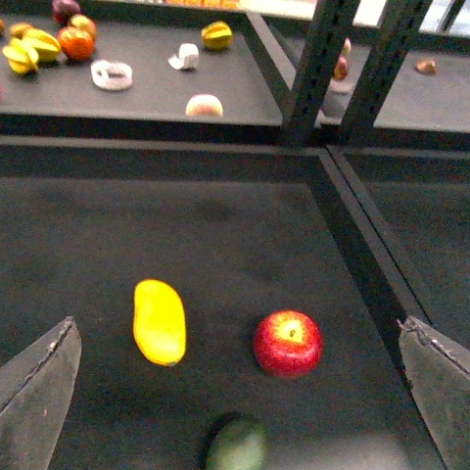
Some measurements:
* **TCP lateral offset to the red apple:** 9.1 centimetres to the right.
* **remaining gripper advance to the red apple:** 25.0 centimetres.
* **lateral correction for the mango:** Left.
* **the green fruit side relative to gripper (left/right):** Right.
